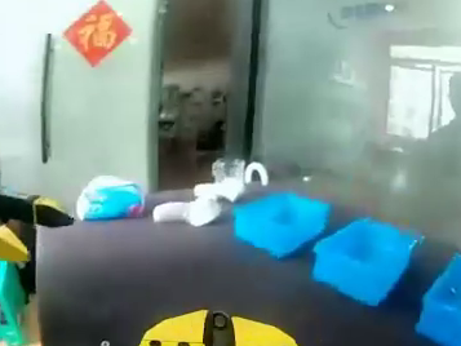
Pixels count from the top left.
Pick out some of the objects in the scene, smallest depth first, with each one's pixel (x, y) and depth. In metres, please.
blue plastic bin: [366, 258], 0.422 m
blue plastic bin: [318, 209], 0.510 m
blue and white package: [105, 196], 0.536 m

